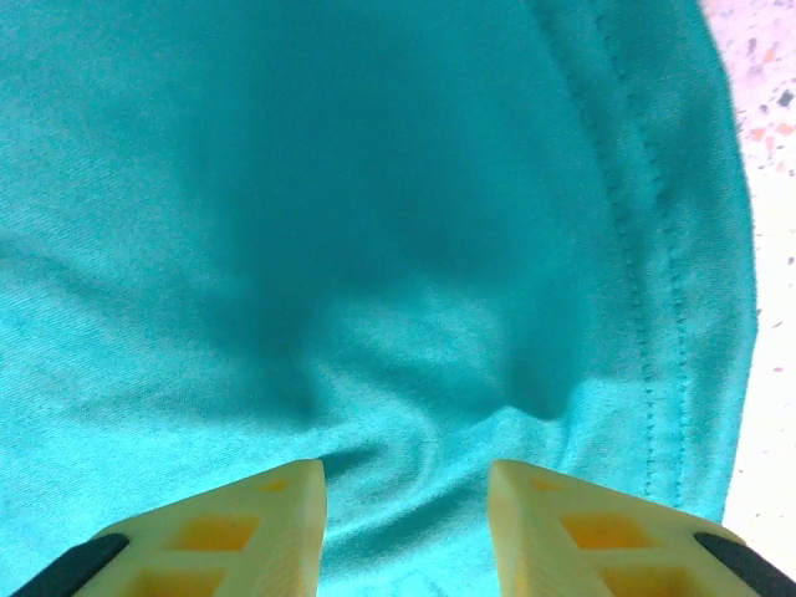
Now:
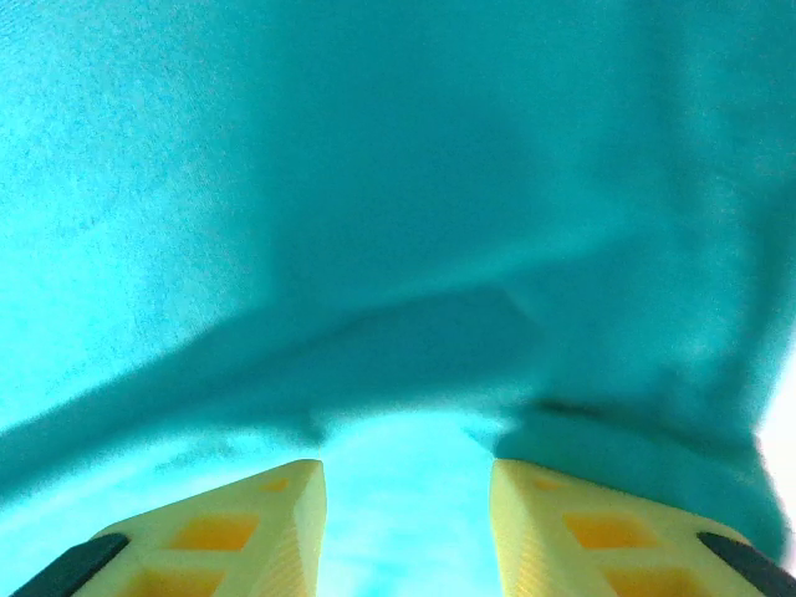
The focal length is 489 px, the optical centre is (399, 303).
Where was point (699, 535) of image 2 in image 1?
on the gripper
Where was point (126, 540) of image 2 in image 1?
on the gripper
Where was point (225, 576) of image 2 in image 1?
on the gripper
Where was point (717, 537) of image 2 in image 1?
on the gripper
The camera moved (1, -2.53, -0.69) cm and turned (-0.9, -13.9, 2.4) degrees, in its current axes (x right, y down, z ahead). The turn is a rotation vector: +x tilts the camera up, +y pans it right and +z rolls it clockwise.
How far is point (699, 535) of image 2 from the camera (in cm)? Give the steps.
Same point in image 1: it moves with the camera, so can't triangulate
Depth by eye: about 6.2 cm
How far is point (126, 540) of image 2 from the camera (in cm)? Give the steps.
Same point in image 1: it moves with the camera, so can't triangulate
Depth by eye: about 6.2 cm
